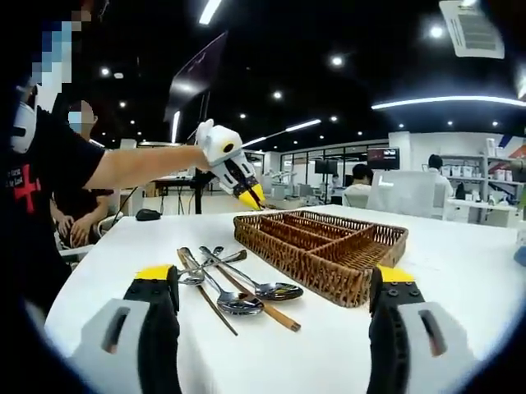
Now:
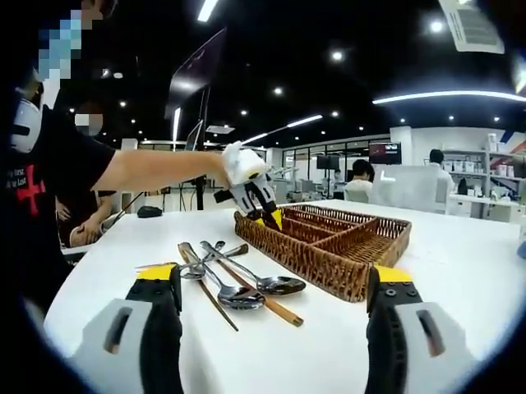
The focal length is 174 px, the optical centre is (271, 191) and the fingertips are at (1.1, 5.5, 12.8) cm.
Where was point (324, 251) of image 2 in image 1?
[321, 258]
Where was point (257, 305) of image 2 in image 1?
[256, 311]
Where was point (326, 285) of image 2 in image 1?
[323, 291]
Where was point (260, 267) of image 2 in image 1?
[259, 273]
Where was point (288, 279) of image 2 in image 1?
[285, 285]
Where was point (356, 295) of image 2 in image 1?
[351, 301]
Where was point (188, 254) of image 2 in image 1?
[187, 259]
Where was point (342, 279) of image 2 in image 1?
[338, 285]
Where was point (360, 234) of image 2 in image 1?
[357, 240]
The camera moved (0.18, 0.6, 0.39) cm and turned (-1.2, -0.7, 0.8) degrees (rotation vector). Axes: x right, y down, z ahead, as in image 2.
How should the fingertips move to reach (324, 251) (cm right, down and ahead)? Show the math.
Same point in image 1: (321, 258)
Lens distortion: small
Without the rotation = (321, 258) rotated by (1.2, 0.7, -0.8) degrees = (324, 253)
Shift in y = 253 − 251 = 2 px, too small to triangulate
Depth by eye ≈ 19.4 cm
Right of the camera ≈ 6.3 cm
Down from the camera ≈ 7.2 cm
Offset = (right, down, depth) − fingertips = (6.3, 7.2, 19.4) − (1.1, 5.5, 12.8) = (5.2, 1.7, 6.6) cm
Between the fingers? no
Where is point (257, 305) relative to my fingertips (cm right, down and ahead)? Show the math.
Same point in image 1: (256, 311)
Lens distortion: too large to triangulate
Depth by eye ≈ 14.9 cm
Right of the camera ≈ -1.5 cm
Down from the camera ≈ 11.6 cm
Offset = (right, down, depth) − fingertips = (-1.5, 11.6, 14.9) − (1.1, 5.5, 12.8) = (-2.6, 6.1, 2.1) cm
Between the fingers? no
